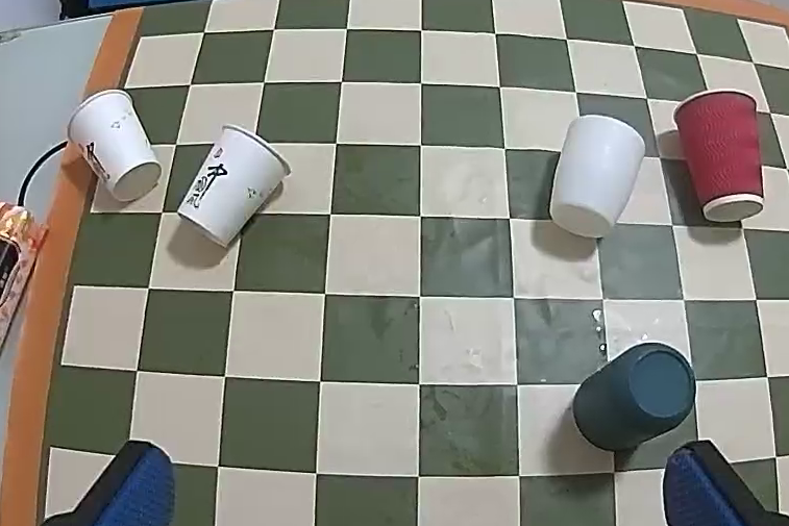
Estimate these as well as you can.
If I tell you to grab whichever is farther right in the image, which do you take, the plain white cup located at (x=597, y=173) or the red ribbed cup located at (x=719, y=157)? The red ribbed cup.
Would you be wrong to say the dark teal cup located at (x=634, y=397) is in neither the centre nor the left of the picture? No.
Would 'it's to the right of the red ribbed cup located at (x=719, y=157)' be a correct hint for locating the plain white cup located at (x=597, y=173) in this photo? No.
